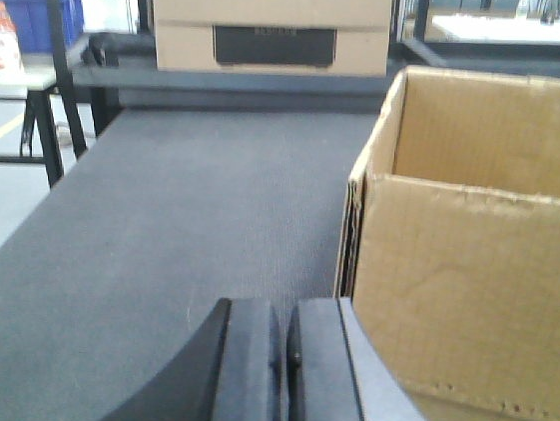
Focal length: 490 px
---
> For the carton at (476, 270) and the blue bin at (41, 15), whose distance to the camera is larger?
the blue bin
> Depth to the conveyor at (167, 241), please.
601 millimetres
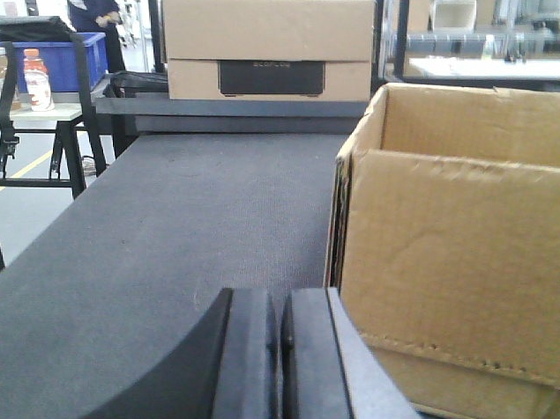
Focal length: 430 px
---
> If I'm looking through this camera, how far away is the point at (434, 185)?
262 millimetres
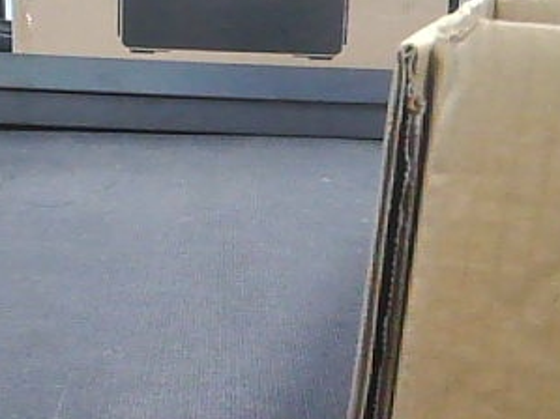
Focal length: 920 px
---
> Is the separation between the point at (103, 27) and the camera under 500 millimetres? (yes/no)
no
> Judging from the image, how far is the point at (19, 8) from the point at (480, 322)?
887 millimetres
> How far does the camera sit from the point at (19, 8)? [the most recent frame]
1038 millimetres
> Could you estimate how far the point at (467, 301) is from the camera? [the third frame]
266 millimetres
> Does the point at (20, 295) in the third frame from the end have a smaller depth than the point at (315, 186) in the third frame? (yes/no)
yes
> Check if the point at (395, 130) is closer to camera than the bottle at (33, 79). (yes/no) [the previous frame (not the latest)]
yes
